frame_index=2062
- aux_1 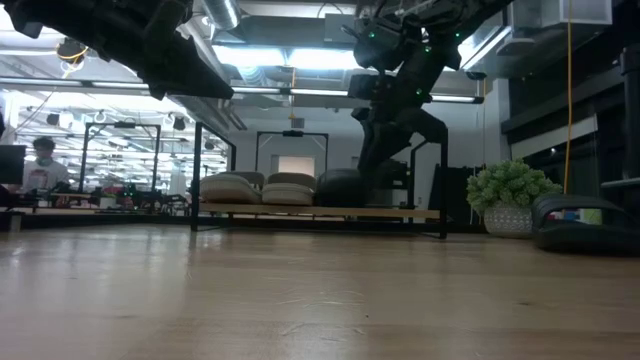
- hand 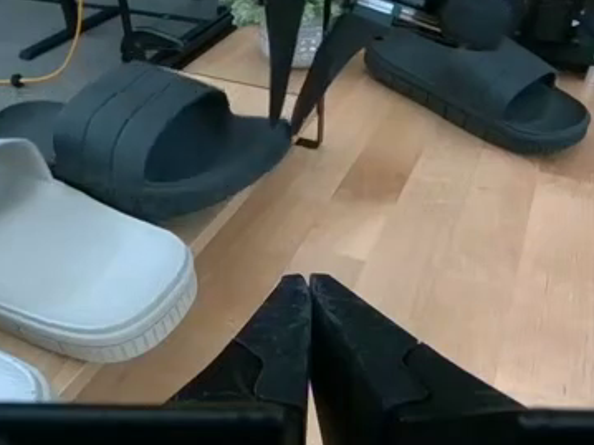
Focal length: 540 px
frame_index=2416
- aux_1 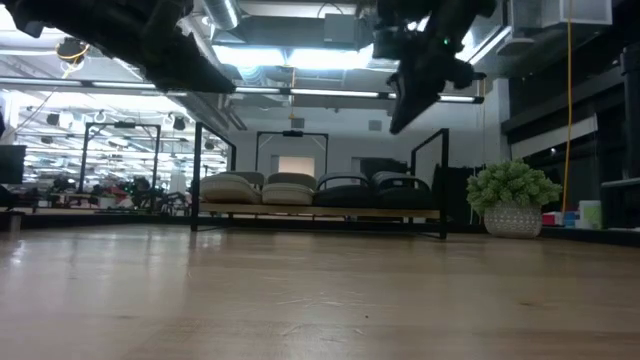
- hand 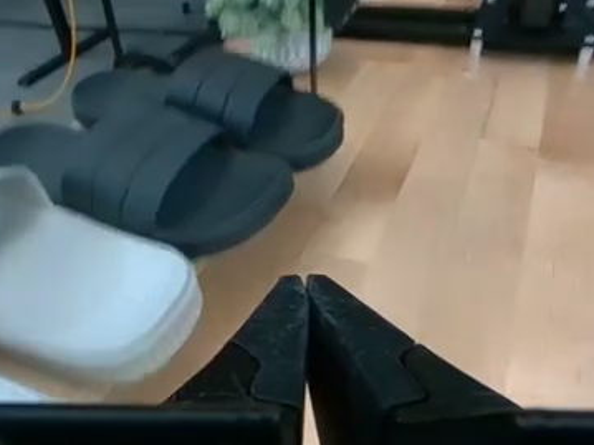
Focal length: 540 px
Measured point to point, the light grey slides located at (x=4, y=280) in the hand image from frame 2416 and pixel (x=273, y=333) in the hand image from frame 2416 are 26.0 centimetres apart.
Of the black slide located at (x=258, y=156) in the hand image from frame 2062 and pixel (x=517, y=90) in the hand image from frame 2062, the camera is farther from pixel (x=517, y=90) in the hand image from frame 2062.
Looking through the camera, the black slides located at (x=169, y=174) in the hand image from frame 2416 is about 31.2 centimetres away.
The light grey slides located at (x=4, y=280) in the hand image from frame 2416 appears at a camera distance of 28.4 centimetres.
